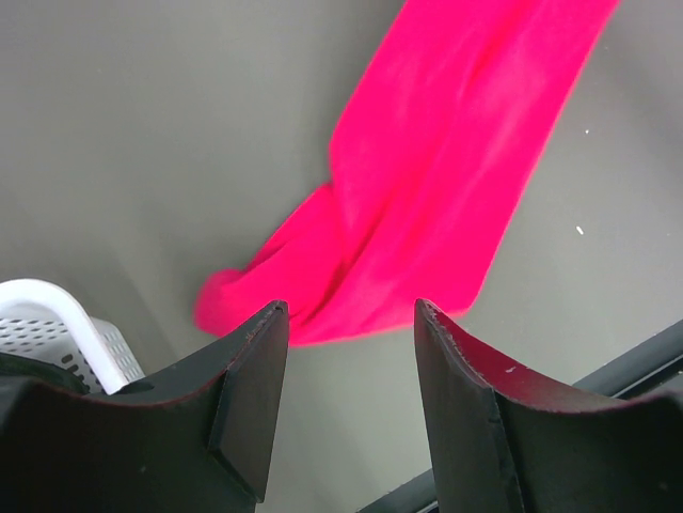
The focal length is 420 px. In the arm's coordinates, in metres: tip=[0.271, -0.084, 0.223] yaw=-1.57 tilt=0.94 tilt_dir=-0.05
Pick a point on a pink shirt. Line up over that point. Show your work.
Pink shirt: pixel (427, 191)
Going straight down, the gripper lands at: (337, 297)
Gap right in the image ≈ 0.074 m
Gap up in the image ≈ 0.084 m
Image right, in the arm's axes = (cos(yaw), sin(yaw)) = (cos(-1.57), sin(-1.57)) = (0.001, -1.000)
Image up, in the arm's axes = (-sin(yaw), cos(yaw)) = (1.000, 0.001)
Move = gap right * image right + gap up * image up = 0.074 * (0.001, -1.000) + 0.084 * (1.000, 0.001) = (0.084, -0.074) m
Target = tip + move = (0.271, -0.084) + (0.084, -0.074) = (0.355, -0.158) m
Length of the move = sqrt(0.084^2 + (-0.074)^2) = 0.112 m
Lined up already (within 0.02 m)? 0.112 >= 0.02, so no
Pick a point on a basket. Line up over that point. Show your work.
Basket: pixel (53, 309)
Going straight down, the gripper lands at: (337, 297)
Gap right in the image ≈ -0.165 m
Gap up in the image ≈ -0.005 m
Image right, in the arm's axes = (cos(yaw), sin(yaw)) = (cos(-1.57), sin(-1.57)) = (0.001, -1.000)
Image up, in the arm's axes = (-sin(yaw), cos(yaw)) = (1.000, 0.001)
Move = gap right * image right + gap up * image up = -0.165 * (0.001, -1.000) + (-0.005) * (1.000, 0.001) = (-0.005, 0.165) m
Target = tip + move = (0.271, -0.084) + (-0.005, 0.165) = (0.266, 0.081) m
Length of the move = sqrt((-0.005)^2 + 0.165^2) = 0.165 m
Lined up already (within 0.02 m)? 0.165 >= 0.02, so no
